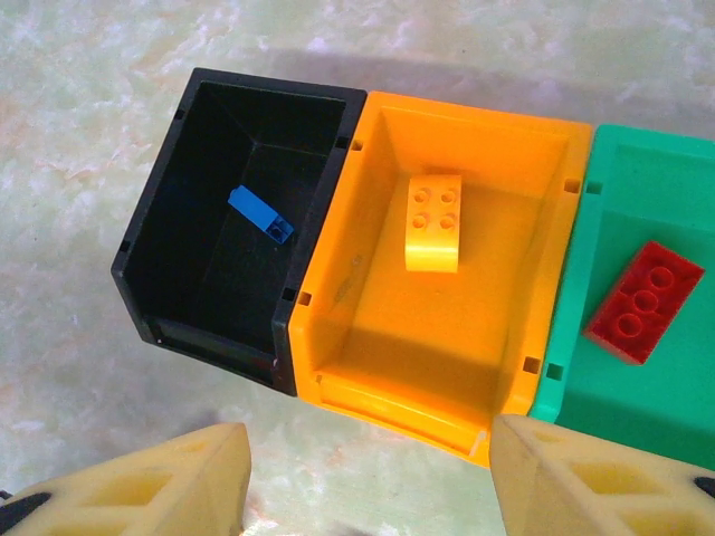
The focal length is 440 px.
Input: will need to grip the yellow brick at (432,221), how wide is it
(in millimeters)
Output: 31 mm
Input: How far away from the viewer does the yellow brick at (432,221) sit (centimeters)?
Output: 25.9 cm
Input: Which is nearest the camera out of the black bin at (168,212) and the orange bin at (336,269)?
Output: the orange bin
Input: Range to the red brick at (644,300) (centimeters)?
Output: 24.1 cm
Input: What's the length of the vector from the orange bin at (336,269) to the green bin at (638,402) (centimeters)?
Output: 18.9 cm
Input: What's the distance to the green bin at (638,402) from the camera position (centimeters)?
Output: 24.7 cm
